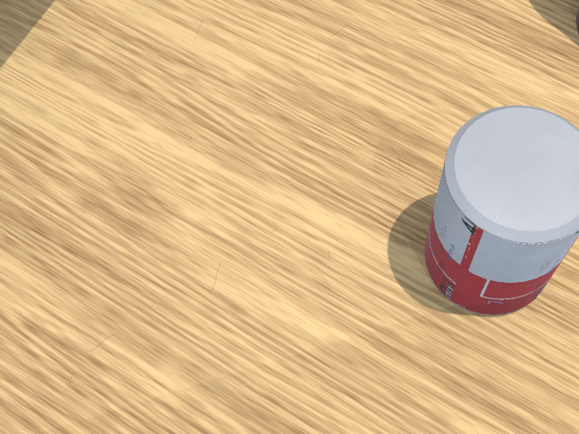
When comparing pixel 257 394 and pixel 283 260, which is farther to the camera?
pixel 283 260

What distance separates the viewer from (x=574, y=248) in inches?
17.99

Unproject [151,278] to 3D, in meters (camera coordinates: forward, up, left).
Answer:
(0.466, -0.036, 0.082)

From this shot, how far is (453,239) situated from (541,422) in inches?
4.65

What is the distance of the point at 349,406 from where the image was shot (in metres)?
0.42

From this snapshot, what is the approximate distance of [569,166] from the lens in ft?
1.17

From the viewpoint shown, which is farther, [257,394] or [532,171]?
[257,394]

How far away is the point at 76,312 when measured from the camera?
1.507 feet

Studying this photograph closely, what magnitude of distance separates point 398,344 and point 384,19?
0.761ft

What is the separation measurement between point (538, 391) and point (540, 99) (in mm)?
193

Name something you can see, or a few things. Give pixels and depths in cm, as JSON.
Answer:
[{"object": "can", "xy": [509, 207], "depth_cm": 35.0}]

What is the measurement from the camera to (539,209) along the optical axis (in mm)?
349

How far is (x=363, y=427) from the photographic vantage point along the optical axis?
420mm

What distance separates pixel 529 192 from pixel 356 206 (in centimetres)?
14.2

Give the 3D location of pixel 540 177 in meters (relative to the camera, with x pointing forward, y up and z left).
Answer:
(0.356, 0.018, -0.116)

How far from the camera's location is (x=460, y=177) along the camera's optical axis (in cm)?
35.8

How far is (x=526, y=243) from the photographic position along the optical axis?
1.140 ft
